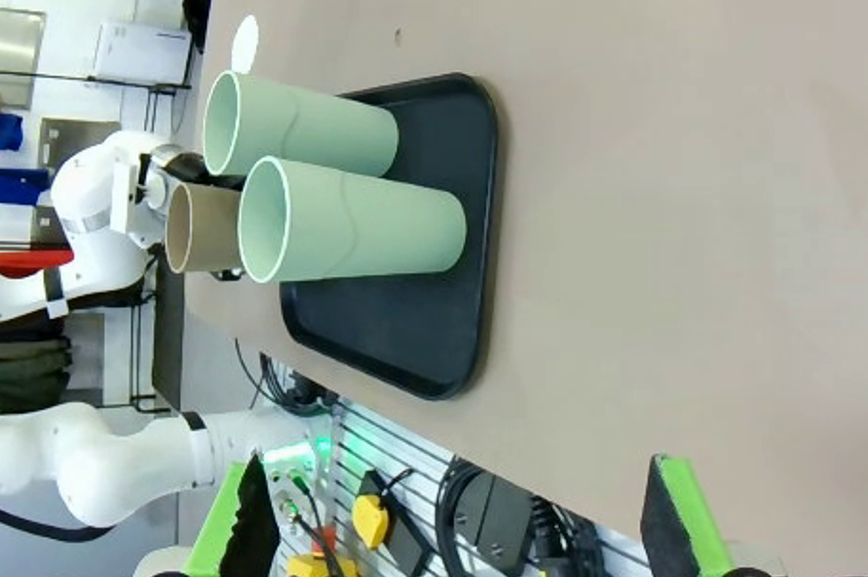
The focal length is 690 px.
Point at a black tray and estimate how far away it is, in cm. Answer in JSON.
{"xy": [407, 329], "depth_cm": 59.9}
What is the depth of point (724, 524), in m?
0.36
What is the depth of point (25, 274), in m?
3.41
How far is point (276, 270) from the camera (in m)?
0.44
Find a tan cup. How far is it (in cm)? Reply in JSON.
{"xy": [200, 230], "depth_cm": 59.9}
